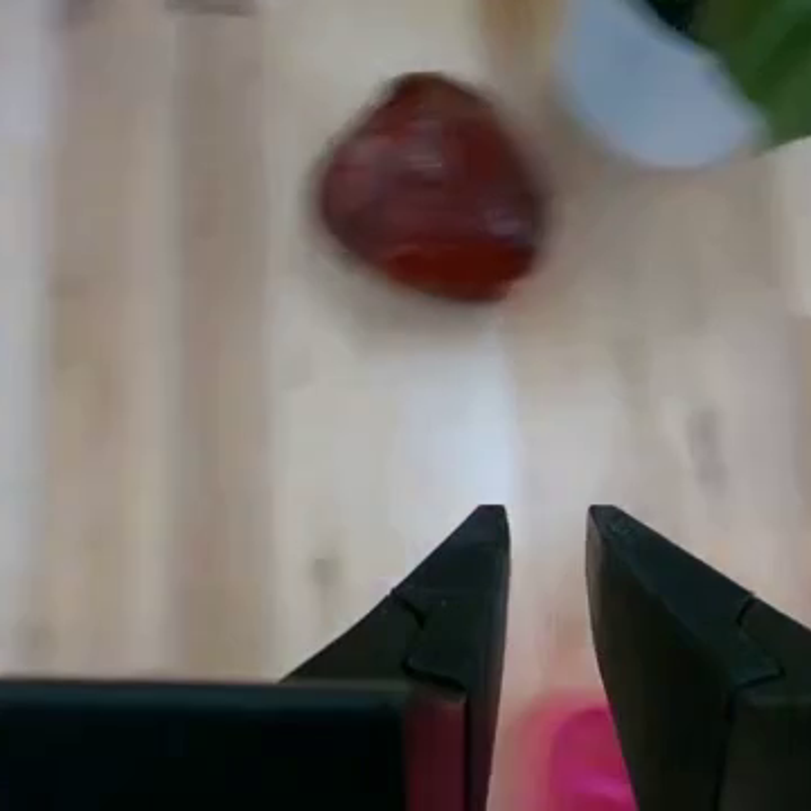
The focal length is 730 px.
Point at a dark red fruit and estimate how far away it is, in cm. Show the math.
Location: (429, 194)
Edges: (351, 130), (536, 254)
Apparent size = √((536 − 351)² + (254 − 130)²) = 223 px
Physical size ≈ 7.6 cm
Depth = focal length × physical size ÷ apparent size = 730 × 7.6 ÷ 223 = 24.9 cm
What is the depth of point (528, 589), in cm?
27.8
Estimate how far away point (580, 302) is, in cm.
30.8
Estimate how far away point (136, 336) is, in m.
0.274
